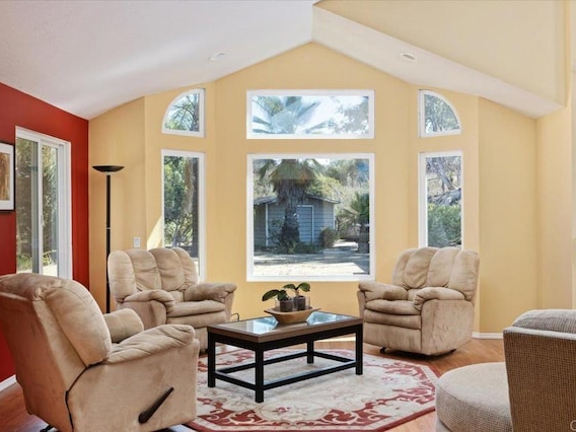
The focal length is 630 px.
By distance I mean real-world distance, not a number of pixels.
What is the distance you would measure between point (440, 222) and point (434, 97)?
1483mm

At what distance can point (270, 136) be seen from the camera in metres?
7.67

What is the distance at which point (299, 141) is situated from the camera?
25.1ft

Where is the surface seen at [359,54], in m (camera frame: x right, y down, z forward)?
(0.82, -1.86, 7.26)

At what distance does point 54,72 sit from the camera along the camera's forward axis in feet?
17.5

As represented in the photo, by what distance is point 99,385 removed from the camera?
350 centimetres

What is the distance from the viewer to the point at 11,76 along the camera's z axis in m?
5.05

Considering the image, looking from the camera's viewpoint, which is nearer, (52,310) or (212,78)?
(52,310)

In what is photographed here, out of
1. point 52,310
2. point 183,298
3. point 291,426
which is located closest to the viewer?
point 52,310

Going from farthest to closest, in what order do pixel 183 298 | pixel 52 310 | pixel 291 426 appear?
pixel 183 298 → pixel 291 426 → pixel 52 310

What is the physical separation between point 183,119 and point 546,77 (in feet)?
13.2

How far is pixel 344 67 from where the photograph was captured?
7618 mm

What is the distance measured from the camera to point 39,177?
6.06 m

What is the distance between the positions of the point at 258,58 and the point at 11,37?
11.3 ft

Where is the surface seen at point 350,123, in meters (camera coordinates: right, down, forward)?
(0.76, -1.13, 7.68)

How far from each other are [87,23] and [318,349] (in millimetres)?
3870

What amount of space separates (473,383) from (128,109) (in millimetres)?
5429

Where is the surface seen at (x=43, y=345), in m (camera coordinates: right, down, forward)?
(-1.32, 0.70, 3.43)

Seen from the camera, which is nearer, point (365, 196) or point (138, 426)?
point (138, 426)

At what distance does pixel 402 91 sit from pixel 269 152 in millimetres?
1756

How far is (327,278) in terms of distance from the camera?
7.70 m

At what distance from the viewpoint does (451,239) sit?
291 inches
